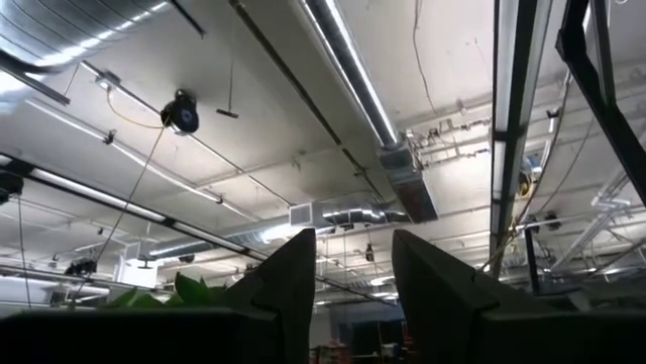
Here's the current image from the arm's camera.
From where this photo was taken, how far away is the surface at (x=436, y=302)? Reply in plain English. Relative to the camera, the surface at (x=436, y=302) sits at a depth of 0.07 metres.
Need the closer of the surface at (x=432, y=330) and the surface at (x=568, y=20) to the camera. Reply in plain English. The surface at (x=432, y=330) and the surface at (x=568, y=20) differ in depth, and the closer of them is the surface at (x=432, y=330).
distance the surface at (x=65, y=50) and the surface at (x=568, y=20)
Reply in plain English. Going straight from the surface at (x=65, y=50) to the surface at (x=568, y=20) covers 2.30 metres.
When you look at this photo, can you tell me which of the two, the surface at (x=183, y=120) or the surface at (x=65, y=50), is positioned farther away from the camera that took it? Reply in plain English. Between the surface at (x=65, y=50) and the surface at (x=183, y=120), the one that lies farther from the camera is the surface at (x=183, y=120).
